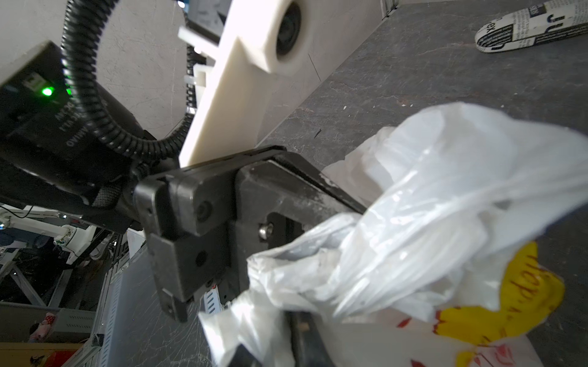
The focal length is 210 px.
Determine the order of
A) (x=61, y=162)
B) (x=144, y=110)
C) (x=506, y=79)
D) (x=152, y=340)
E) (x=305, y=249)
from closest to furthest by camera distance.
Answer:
(x=305, y=249) → (x=61, y=162) → (x=506, y=79) → (x=152, y=340) → (x=144, y=110)

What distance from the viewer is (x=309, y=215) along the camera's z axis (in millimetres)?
81

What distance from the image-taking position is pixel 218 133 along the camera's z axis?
93mm

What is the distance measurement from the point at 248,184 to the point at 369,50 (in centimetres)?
61.5

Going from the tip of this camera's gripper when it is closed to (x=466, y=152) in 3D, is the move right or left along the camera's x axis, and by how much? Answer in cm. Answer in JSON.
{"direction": "right", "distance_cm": 4.6}

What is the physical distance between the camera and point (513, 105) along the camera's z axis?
0.30 m

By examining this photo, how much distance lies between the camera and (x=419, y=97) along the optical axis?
0.39 metres

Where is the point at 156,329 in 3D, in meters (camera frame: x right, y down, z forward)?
(-0.287, 0.308, 0.465)

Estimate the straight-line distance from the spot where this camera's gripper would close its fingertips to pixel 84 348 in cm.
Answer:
77.8

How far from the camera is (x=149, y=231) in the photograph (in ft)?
0.28

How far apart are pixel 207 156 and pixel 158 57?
52.8 centimetres

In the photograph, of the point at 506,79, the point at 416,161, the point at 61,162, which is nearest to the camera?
the point at 416,161

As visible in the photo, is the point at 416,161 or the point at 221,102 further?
the point at 221,102

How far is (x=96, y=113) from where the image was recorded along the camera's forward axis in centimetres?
8.8

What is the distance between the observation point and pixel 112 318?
0.57 metres

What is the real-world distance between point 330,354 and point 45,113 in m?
0.16

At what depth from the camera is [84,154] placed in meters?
0.11

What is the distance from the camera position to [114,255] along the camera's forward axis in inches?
30.82

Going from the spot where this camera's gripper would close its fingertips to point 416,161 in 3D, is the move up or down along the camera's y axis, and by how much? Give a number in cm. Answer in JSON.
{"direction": "up", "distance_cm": 5.7}

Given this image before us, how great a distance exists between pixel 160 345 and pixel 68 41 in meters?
0.55

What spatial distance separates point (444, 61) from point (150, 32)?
61.5 centimetres

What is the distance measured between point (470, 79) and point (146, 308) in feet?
2.69

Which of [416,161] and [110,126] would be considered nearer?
[416,161]

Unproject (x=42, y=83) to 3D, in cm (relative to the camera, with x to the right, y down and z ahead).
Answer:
(-11.5, -4.5, 9.8)

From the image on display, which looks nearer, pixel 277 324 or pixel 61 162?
pixel 277 324

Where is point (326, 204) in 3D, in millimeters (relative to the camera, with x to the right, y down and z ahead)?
(17, 8, 81)

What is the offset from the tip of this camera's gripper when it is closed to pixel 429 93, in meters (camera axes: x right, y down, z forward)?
(0.273, -0.209, 0.289)
